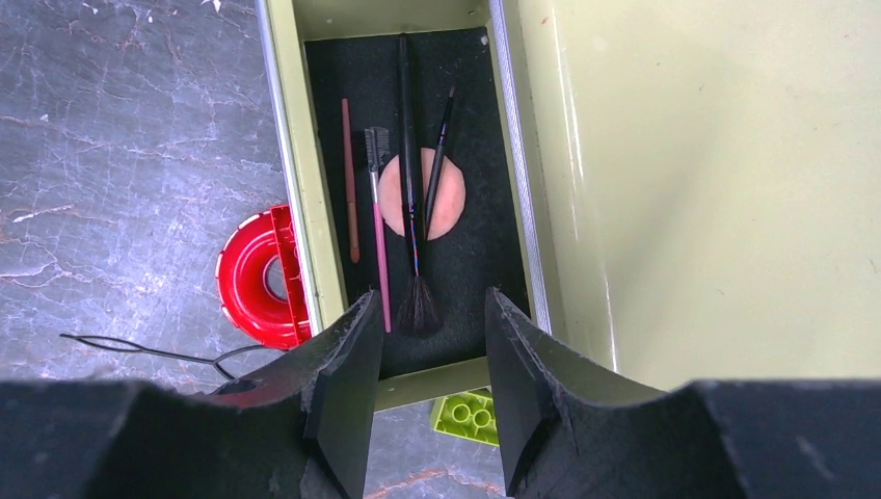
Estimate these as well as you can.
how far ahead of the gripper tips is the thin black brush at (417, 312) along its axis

7.8 cm

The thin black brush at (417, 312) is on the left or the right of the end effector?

left

